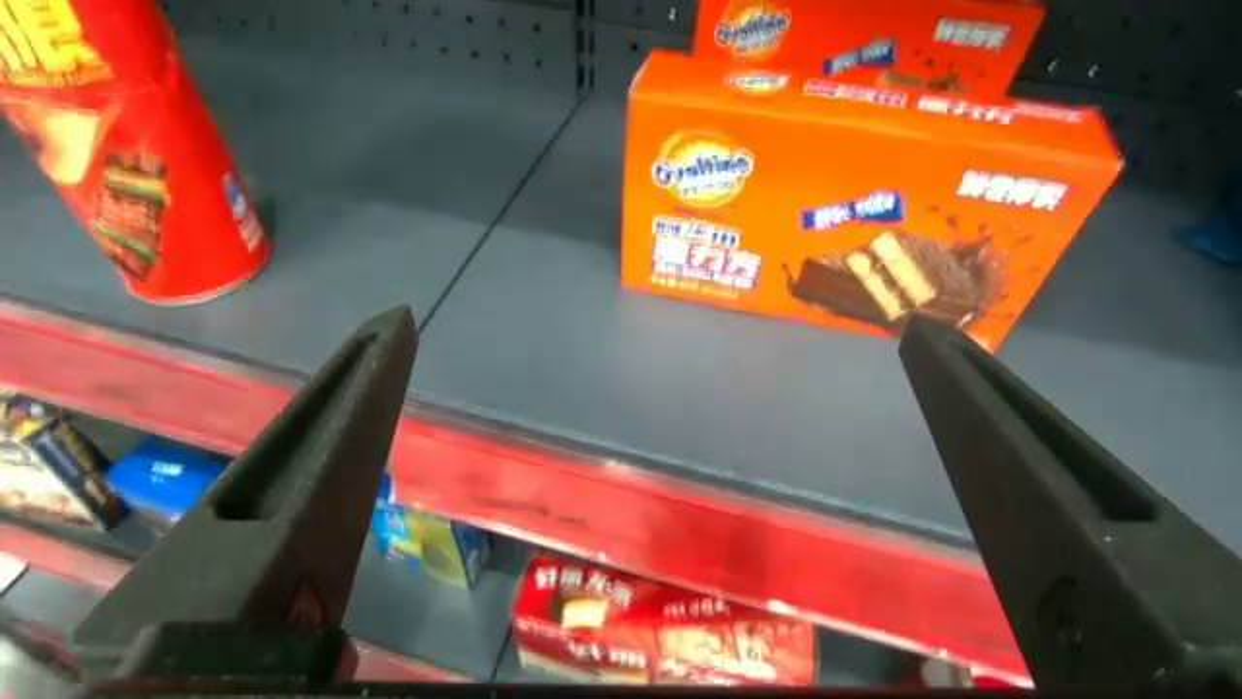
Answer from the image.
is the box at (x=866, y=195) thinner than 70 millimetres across No.
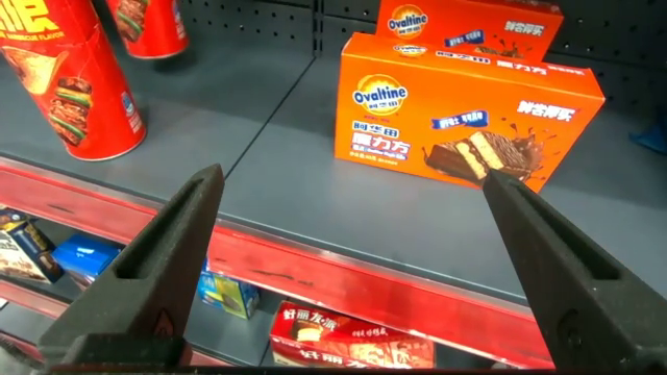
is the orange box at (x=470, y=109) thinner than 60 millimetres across No.
